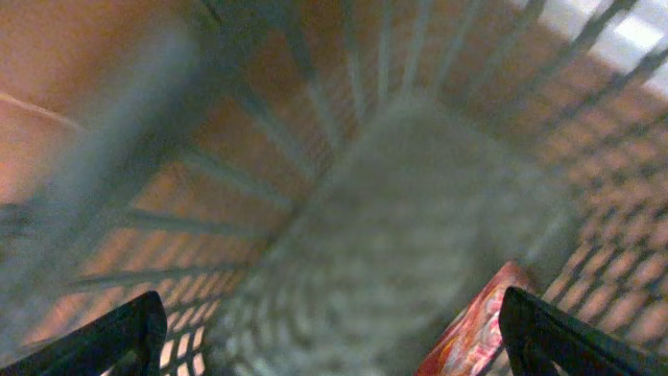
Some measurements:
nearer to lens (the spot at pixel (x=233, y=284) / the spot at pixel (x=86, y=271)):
The spot at pixel (x=86, y=271)
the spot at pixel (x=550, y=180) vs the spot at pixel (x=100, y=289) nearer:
The spot at pixel (x=100, y=289)
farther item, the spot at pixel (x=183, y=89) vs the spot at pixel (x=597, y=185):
The spot at pixel (x=597, y=185)
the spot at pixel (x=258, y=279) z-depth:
345 millimetres
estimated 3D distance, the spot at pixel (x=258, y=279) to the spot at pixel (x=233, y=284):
26 millimetres
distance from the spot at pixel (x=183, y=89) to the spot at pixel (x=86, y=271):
90 millimetres
